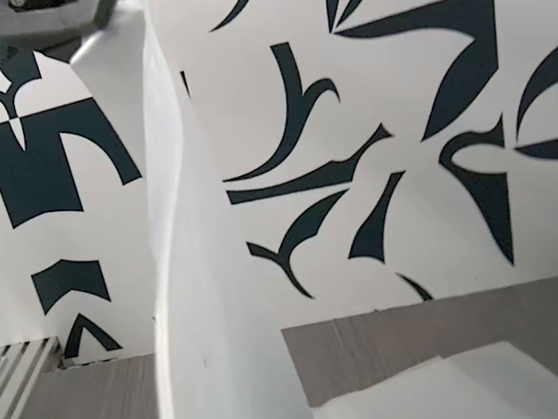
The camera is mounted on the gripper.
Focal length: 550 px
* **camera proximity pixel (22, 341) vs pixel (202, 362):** pixel (202, 362)
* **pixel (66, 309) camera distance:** 705 millimeters
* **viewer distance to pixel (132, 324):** 721 millimeters
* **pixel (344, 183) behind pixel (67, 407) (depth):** 109 millimeters
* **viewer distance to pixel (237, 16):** 605 millimeters
